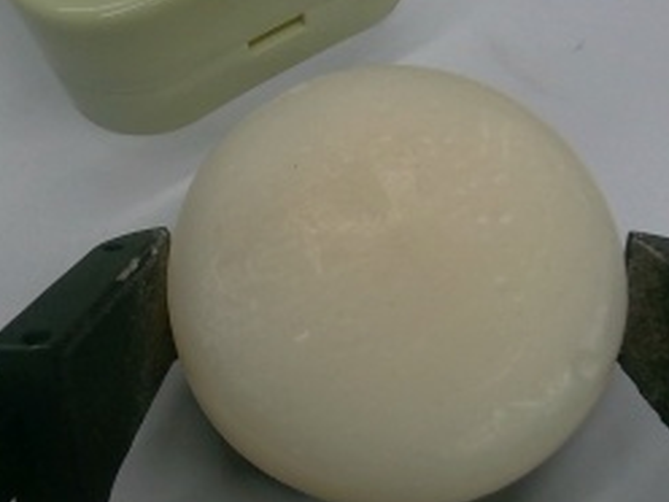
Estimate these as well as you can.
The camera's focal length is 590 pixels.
range the surface at [419, 487] to the round soap located at [400, 292] (centimeters): 2
farther object (the surface at [249, 219] | the surface at [195, 6]): surface at [195, 6]
